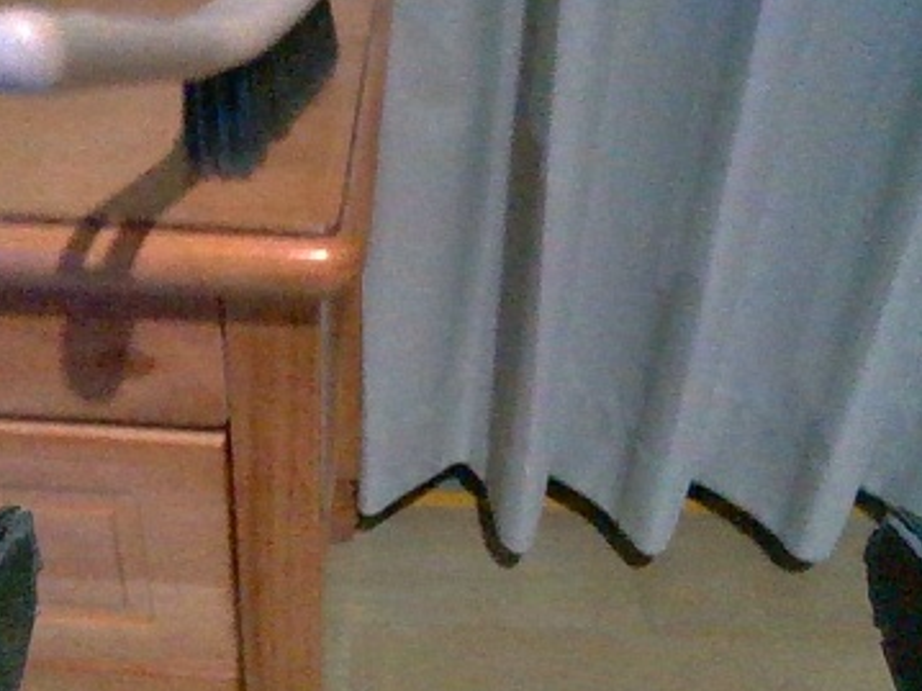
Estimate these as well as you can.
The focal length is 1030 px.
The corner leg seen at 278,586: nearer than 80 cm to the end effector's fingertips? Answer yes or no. Yes
